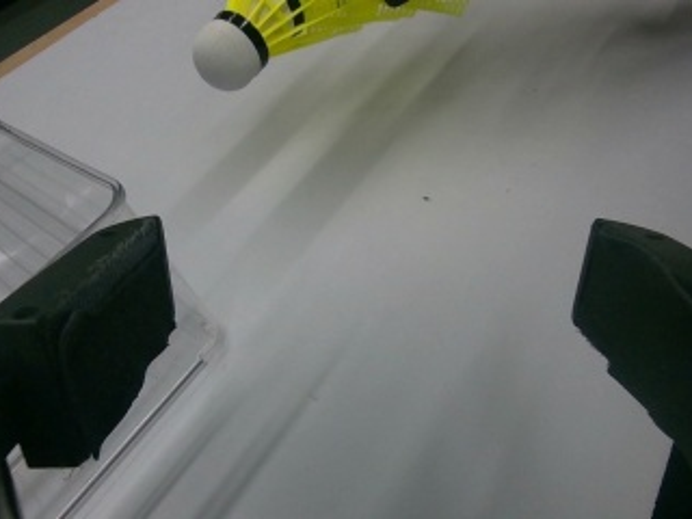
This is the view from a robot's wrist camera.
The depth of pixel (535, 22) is 0.281 meters.
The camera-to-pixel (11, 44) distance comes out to 1.473 meters.
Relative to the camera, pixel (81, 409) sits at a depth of 0.068 meters.
